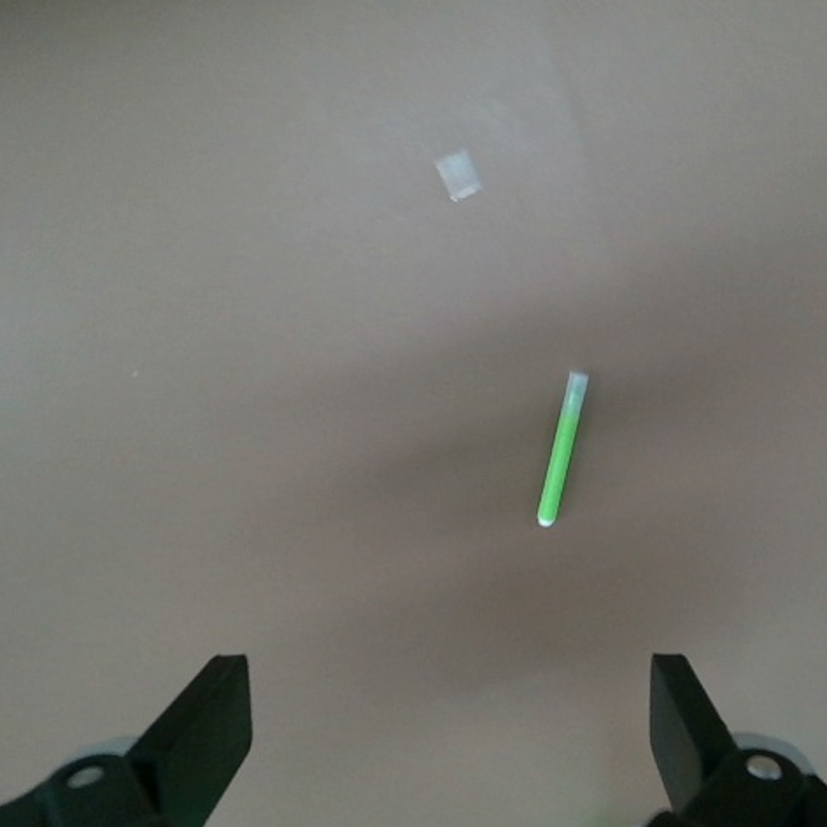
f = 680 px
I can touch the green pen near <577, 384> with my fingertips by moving 7.5 cm right, 5.2 cm up and 38.1 cm forward.
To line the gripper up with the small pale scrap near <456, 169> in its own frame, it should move 1.8 cm left and 21.2 cm up.
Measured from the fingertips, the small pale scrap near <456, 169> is 41.2 cm away.
